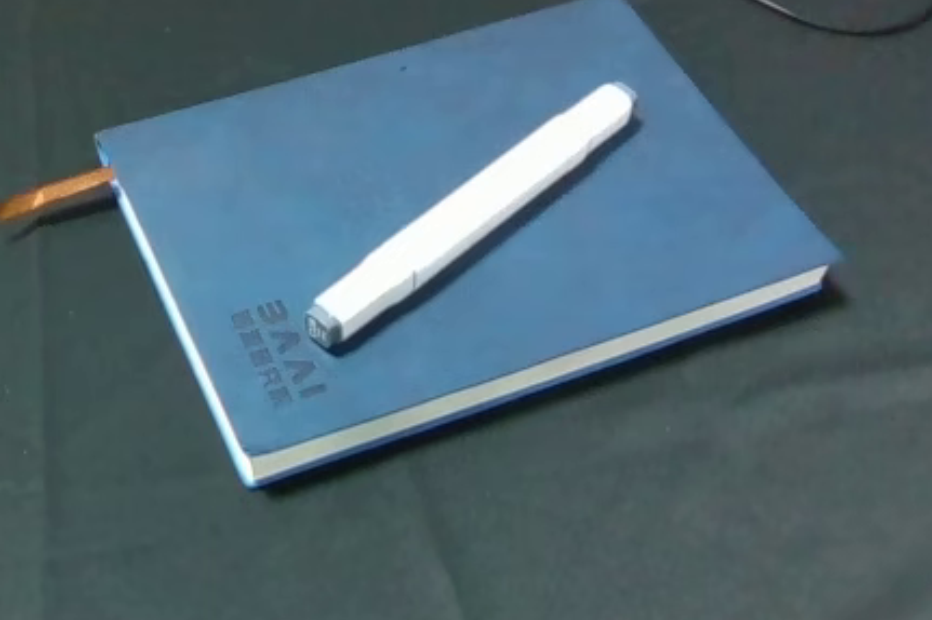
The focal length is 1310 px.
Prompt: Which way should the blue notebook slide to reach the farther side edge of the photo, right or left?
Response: right

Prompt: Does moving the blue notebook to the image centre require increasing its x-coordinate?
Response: yes

